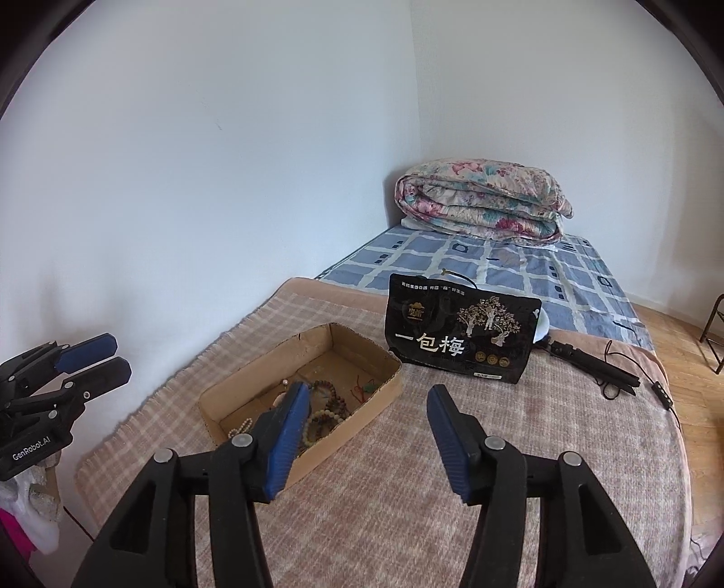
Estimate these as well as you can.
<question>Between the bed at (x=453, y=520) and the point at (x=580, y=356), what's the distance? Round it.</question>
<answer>38 centimetres</answer>
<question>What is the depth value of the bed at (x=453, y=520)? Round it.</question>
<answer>24 centimetres</answer>
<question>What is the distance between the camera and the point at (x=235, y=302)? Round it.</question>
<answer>58 centimetres</answer>
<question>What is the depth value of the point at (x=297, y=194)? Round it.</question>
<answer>67 centimetres</answer>
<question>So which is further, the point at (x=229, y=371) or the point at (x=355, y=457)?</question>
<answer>the point at (x=229, y=371)</answer>
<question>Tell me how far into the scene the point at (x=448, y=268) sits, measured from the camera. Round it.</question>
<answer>81 centimetres</answer>
